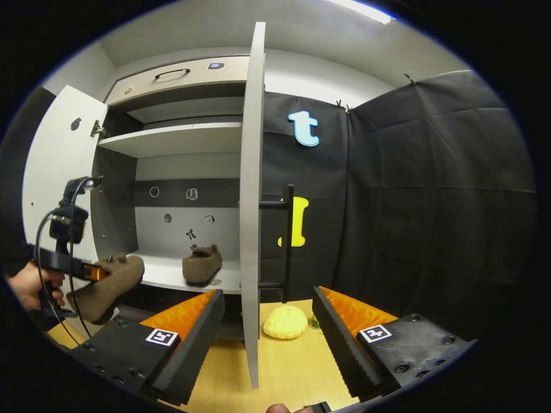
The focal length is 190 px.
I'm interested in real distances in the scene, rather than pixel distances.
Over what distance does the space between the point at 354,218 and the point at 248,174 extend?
118.3 cm

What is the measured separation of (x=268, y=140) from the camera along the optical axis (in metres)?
1.072

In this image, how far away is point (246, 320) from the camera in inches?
6.03

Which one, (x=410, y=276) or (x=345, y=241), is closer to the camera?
(x=410, y=276)

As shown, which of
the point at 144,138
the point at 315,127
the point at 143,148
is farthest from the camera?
the point at 315,127

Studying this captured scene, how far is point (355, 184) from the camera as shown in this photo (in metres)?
1.184

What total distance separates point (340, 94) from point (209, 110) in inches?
48.66

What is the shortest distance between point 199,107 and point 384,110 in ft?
3.369

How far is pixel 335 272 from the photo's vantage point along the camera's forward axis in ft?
4.078

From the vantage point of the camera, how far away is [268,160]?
107.6cm

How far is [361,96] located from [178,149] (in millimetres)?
1625

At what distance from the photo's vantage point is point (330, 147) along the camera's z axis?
1188mm

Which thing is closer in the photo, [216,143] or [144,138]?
[144,138]

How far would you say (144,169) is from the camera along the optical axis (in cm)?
62.7

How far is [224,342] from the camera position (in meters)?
0.476

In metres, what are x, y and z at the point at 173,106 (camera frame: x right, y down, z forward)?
(-0.351, -0.404, 0.486)

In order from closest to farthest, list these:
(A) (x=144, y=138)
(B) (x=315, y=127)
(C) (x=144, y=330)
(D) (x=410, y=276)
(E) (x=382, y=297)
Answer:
(C) (x=144, y=330)
(A) (x=144, y=138)
(D) (x=410, y=276)
(E) (x=382, y=297)
(B) (x=315, y=127)

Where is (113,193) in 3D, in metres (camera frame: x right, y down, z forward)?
(-0.570, -0.058, 0.464)

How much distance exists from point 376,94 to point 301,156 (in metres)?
1.236

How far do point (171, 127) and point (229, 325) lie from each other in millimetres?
680

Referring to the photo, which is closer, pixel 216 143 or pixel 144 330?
pixel 144 330

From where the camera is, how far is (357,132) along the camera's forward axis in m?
1.141

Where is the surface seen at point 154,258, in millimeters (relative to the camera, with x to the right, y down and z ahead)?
(-446, 219, 547)
